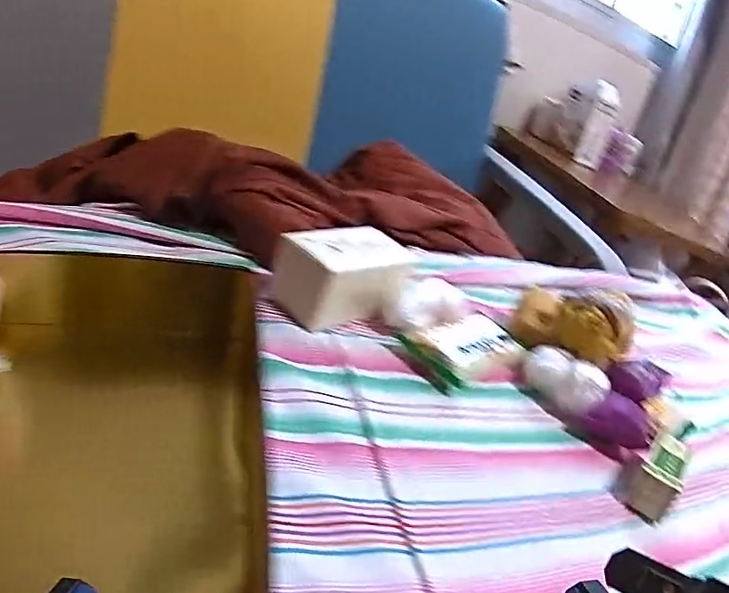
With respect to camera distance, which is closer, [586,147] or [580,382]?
[580,382]

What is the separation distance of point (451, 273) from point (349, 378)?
0.208m

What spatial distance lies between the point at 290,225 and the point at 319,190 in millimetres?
81

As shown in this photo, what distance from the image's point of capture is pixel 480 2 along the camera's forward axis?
3.351 ft

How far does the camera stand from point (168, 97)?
88.1 centimetres

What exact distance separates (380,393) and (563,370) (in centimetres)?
14.5

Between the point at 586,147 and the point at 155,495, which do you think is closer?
the point at 155,495

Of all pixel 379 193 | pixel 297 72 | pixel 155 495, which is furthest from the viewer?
pixel 297 72

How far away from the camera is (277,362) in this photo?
1.075ft

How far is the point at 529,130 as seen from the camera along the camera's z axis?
1.467 meters

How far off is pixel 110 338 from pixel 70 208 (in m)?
0.212

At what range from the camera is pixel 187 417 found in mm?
272

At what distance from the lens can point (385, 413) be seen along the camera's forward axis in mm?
321

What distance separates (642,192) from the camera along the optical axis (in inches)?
53.83

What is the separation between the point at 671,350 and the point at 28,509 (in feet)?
2.038

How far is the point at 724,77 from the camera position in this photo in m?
1.314

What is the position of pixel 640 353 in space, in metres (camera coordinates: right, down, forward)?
(0.288, 0.046, 0.519)

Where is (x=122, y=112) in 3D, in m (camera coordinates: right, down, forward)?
(-0.410, -0.344, 0.864)

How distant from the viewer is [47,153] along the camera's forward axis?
846mm

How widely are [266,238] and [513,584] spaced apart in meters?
0.307

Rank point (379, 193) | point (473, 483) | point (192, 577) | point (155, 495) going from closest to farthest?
1. point (192, 577)
2. point (155, 495)
3. point (473, 483)
4. point (379, 193)

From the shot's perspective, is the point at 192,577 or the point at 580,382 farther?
the point at 580,382

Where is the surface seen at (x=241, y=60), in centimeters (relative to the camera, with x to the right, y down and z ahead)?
(-20.7, -43.1, 89.7)
